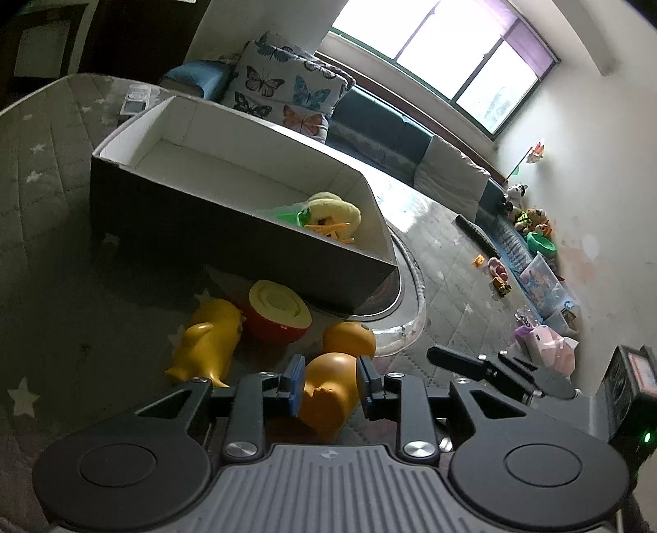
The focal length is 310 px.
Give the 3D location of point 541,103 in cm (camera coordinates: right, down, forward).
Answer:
(203.1, -177.1, 200.6)

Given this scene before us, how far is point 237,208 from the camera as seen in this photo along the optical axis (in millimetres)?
202

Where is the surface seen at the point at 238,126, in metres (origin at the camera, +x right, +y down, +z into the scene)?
(-0.113, -0.194, 0.320)

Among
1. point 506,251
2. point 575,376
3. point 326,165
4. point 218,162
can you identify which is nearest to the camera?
point 218,162

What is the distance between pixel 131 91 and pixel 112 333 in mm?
449

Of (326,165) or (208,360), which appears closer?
(208,360)

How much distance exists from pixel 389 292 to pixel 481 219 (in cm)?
220.6

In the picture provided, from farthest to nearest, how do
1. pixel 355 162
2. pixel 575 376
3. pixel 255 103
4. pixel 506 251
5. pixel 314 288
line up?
pixel 506 251
pixel 575 376
pixel 255 103
pixel 355 162
pixel 314 288

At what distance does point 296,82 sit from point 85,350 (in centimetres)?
160.7

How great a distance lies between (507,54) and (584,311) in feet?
7.902

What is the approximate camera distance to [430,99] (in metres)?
2.186

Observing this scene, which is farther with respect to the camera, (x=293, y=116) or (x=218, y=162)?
(x=293, y=116)

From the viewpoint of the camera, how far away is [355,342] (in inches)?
8.61

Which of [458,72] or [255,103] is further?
[458,72]

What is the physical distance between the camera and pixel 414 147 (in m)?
1.840

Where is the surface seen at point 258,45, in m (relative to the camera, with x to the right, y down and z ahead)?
(-0.383, -1.251, 1.178)

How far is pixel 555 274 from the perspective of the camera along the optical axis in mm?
1783

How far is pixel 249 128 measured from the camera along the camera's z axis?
325mm

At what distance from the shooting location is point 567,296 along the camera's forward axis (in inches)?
60.08

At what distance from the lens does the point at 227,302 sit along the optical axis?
193mm

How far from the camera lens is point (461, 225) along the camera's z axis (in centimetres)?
73.2

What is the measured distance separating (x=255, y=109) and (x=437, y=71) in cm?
186.5

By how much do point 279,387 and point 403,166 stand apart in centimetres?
205.5
